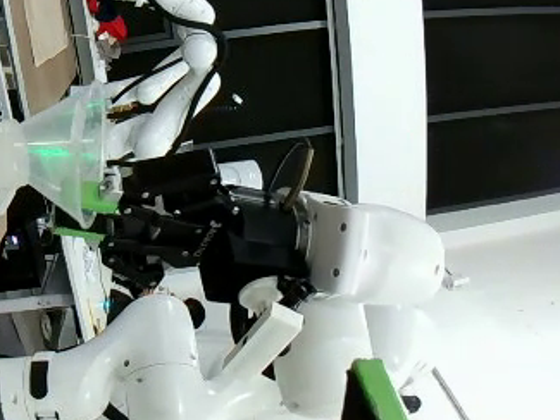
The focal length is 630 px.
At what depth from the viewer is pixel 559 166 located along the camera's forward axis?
17.694 feet

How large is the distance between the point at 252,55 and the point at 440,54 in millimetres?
1494

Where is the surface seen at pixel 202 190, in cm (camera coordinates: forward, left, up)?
(43.8, 5.5, 1.4)

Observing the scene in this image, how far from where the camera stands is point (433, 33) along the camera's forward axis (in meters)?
4.676

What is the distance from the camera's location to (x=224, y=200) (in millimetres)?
441

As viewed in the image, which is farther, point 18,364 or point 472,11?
point 472,11

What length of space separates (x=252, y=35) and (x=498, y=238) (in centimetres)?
264.7

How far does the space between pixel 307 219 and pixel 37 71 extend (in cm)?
164.8

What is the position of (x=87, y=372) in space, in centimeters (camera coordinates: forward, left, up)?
(81.5, 26.3, -22.8)

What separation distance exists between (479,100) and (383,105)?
2.890ft

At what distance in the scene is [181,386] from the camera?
31.08 inches

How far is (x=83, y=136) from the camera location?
0.389m

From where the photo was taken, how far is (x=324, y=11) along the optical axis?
4676 mm

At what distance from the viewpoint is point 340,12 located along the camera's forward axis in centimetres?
456.4

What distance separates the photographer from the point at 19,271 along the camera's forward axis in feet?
9.087

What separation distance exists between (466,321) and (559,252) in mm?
1254

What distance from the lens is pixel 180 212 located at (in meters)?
0.440

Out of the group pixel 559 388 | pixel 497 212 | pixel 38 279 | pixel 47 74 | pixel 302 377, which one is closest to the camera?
pixel 302 377

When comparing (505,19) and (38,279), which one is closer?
(38,279)

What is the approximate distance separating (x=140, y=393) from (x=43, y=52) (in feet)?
5.002

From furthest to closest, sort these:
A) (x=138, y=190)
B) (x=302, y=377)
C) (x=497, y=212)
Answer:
(x=497, y=212) > (x=302, y=377) > (x=138, y=190)

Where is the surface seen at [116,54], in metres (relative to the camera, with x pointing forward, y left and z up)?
(4.508, 1.219, 1.190)

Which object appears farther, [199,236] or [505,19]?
[505,19]
